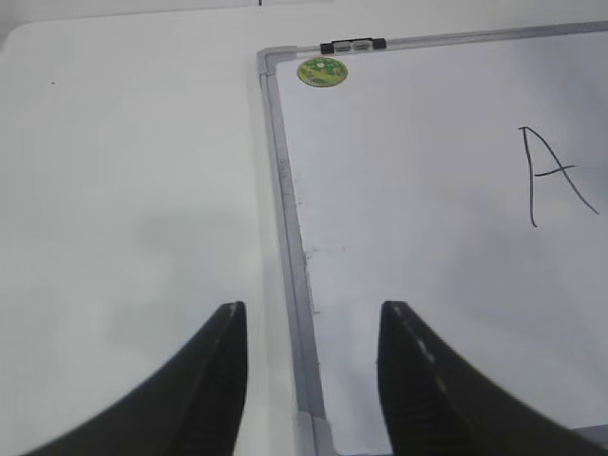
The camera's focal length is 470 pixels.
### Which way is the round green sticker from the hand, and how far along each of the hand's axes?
Right by 1.3 centimetres; up by 3.6 centimetres; forward by 42.8 centimetres

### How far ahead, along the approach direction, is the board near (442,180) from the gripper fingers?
29.2 centimetres

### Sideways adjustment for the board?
Right by 11.6 centimetres

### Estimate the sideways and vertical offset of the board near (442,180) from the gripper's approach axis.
Right by 11.6 centimetres; down by 4.5 centimetres

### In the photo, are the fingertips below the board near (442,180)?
Yes

